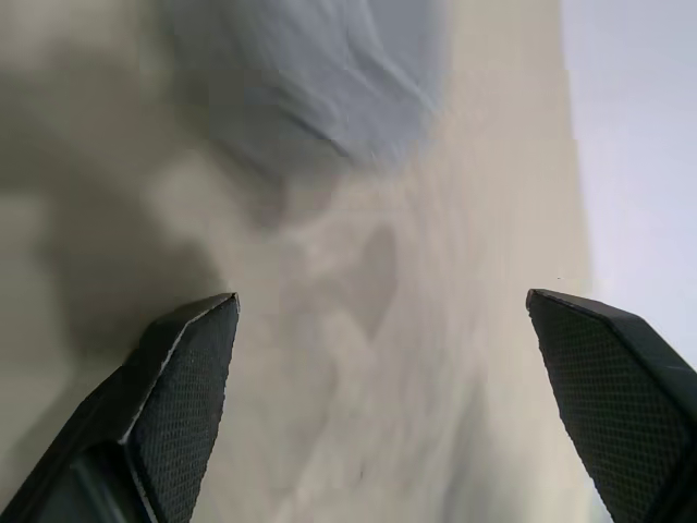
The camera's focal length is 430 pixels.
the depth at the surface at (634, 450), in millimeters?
Looks like 66 mm.
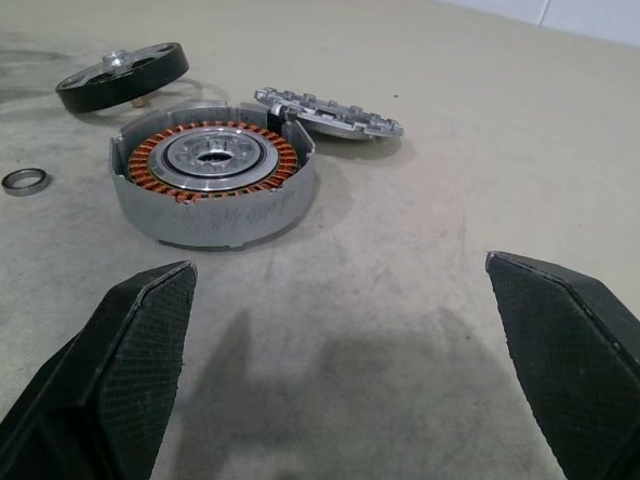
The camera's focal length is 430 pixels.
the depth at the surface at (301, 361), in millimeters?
Looks like 136 mm.
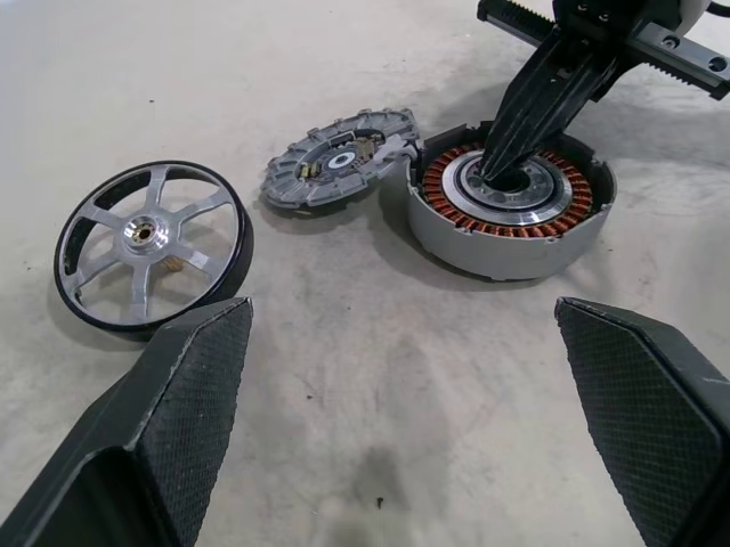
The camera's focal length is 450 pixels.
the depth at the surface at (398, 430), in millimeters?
Looks like 154 mm.
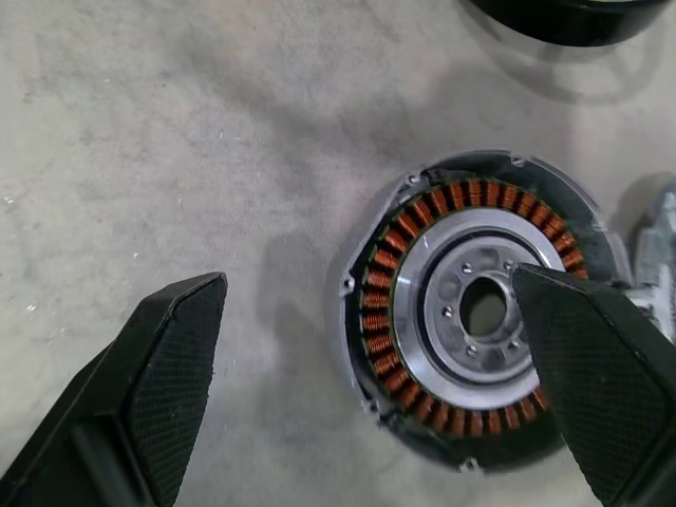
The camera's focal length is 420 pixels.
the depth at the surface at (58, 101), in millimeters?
Looks like 124 mm.
